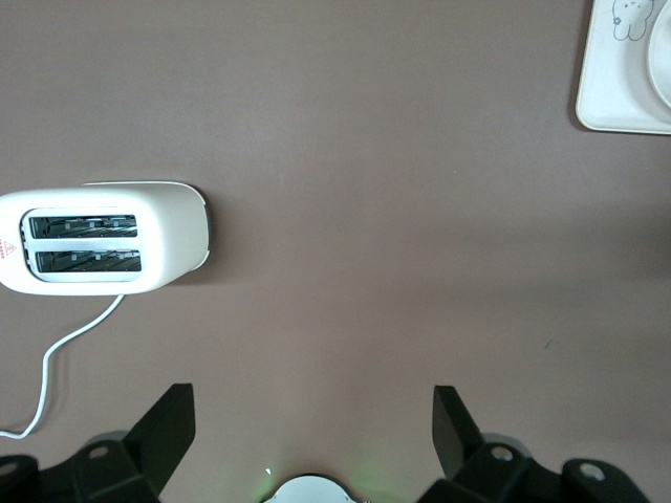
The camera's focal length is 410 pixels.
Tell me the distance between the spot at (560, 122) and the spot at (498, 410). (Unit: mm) 464 millimeters
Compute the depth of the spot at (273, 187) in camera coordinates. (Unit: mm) 611 millimeters
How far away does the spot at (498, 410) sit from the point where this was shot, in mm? 674 millimeters
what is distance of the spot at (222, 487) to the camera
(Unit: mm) 717 millimeters
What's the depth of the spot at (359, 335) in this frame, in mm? 654 millimeters
